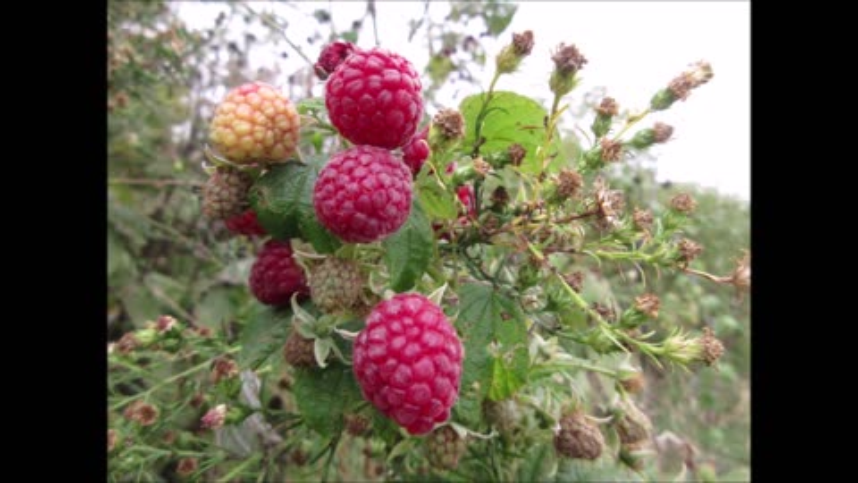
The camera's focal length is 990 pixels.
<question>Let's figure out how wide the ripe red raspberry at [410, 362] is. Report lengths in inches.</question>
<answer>0.7 inches</answer>
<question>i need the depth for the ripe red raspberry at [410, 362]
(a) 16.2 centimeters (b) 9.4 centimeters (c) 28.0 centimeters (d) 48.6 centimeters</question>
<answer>a</answer>
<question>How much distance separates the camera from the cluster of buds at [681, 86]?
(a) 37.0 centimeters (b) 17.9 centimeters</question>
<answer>b</answer>
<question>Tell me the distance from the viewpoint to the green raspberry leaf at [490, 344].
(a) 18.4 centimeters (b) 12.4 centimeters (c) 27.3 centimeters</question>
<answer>a</answer>
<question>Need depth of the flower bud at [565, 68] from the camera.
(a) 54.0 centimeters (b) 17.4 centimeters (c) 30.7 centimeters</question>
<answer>b</answer>
